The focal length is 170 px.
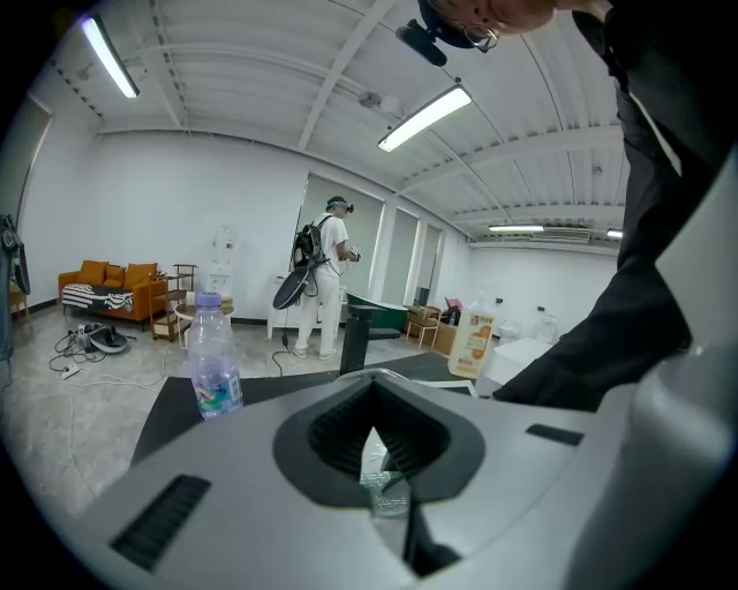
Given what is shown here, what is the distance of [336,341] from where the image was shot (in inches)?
92.19

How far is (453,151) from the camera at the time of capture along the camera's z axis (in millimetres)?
1547

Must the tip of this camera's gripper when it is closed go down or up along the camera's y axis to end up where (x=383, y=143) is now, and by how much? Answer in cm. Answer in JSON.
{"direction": "up", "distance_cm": 173.8}

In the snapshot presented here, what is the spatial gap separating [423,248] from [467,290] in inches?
76.98

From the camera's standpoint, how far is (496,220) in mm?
3155

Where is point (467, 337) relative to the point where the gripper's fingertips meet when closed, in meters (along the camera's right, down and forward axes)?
(0.276, 0.073, 0.344)

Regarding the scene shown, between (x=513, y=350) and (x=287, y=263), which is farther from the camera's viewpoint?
(x=287, y=263)

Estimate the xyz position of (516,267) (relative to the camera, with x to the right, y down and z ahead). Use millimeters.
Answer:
(3581, -619, 3472)

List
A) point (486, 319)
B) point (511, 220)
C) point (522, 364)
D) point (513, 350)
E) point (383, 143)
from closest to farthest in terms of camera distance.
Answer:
point (486, 319) < point (522, 364) < point (513, 350) < point (383, 143) < point (511, 220)

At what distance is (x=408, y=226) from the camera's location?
3469 millimetres

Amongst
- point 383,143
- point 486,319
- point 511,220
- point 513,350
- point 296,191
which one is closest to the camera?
point 486,319

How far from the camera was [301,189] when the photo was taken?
2308mm

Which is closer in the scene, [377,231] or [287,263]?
[287,263]

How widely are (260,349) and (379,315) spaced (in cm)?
166.8

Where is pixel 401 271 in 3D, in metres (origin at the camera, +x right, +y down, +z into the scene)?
(0.685, -0.457, 3.561)

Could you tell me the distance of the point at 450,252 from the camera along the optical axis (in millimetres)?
4100

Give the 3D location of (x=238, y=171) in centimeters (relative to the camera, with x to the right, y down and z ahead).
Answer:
(-180.2, -168.8, 175.7)

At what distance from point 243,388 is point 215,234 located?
223.8cm

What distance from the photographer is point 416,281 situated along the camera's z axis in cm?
371.1

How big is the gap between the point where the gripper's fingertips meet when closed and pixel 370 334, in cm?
27.9

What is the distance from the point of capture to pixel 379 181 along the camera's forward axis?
2698mm

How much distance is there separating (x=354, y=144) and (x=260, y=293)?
2.54 metres

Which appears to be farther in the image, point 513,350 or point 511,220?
point 511,220

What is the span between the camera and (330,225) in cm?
158.4

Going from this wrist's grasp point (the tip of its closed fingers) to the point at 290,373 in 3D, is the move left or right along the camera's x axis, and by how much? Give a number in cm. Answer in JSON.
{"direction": "left", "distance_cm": 73.4}

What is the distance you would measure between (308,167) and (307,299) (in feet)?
6.90

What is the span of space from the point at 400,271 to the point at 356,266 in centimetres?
98.7
